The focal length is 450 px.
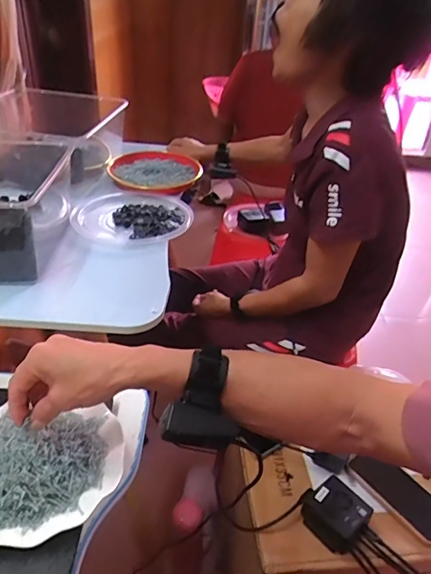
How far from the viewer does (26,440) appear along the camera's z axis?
1.614 feet

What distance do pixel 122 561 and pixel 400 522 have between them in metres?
0.599

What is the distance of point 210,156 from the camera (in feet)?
4.135

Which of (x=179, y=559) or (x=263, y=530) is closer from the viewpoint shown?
(x=263, y=530)

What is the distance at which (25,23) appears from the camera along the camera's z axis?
1925 mm

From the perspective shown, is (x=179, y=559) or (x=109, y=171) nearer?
(x=179, y=559)

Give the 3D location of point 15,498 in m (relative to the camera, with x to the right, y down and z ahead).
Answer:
(-0.197, 0.208, 0.443)

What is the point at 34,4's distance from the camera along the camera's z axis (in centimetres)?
194.4

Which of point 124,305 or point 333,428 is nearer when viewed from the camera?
point 333,428

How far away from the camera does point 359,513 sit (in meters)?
0.654

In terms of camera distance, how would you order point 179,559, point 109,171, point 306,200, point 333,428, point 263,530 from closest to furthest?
point 333,428
point 263,530
point 306,200
point 179,559
point 109,171

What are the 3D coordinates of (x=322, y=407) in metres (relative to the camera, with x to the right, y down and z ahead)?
(0.101, 0.114, 0.424)

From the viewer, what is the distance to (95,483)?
0.476 meters

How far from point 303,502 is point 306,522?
30 mm

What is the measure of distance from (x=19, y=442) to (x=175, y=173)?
0.790m

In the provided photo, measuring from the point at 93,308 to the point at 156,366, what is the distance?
0.881ft

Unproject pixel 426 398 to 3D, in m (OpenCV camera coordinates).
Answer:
(0.170, 0.090, 0.363)

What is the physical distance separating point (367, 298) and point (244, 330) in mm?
254

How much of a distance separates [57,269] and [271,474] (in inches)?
19.34

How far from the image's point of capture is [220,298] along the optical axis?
0.980 meters

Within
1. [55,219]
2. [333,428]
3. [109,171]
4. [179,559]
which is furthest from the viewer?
[109,171]

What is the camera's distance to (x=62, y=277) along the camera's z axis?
28.44 inches

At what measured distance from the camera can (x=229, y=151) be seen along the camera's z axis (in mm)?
1221
